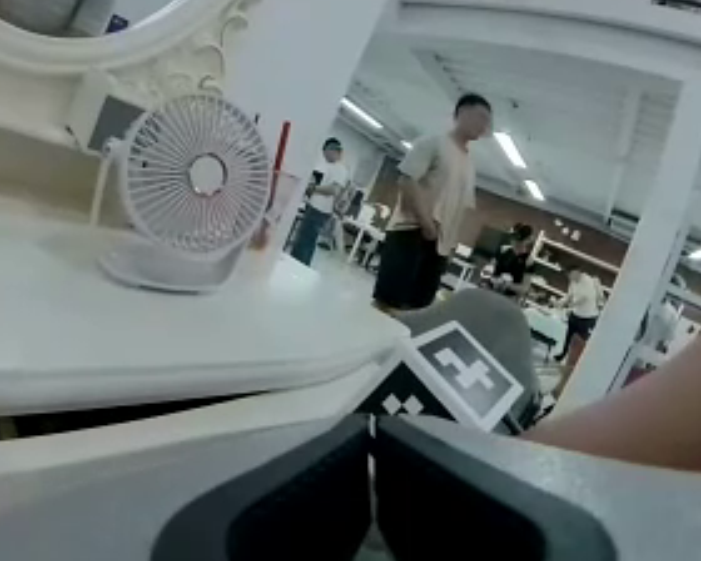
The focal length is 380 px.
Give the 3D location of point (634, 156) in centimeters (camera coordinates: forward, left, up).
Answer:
(327.5, -303.1, 126.2)

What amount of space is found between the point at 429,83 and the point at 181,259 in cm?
396.9

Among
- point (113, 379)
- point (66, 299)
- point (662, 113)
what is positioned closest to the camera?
point (113, 379)

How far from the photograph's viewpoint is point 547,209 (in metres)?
4.542

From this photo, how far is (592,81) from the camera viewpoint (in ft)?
7.906

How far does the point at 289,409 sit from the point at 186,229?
182mm

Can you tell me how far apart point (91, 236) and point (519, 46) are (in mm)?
2978

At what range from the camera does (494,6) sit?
2.327 meters

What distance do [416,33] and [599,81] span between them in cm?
158.5

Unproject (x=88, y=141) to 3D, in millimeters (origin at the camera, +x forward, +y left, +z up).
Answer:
(331, 271, 135)

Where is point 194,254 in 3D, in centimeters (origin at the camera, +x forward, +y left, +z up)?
(33.4, 14.3, 2.2)

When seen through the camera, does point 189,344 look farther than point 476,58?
No

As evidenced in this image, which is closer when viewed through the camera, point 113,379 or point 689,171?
point 113,379

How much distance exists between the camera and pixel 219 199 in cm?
34.0

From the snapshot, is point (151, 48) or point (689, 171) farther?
point (689, 171)

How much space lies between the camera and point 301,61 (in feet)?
2.210

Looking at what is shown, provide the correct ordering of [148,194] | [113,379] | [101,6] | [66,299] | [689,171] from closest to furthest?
[113,379] → [66,299] → [148,194] → [101,6] → [689,171]

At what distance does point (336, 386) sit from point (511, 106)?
13.432 ft

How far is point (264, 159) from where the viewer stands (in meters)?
0.371

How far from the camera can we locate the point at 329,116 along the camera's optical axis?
817mm

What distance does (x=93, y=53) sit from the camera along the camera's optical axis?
400mm

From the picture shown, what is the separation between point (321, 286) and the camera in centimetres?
58.8

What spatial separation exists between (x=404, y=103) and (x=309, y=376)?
173.06 inches
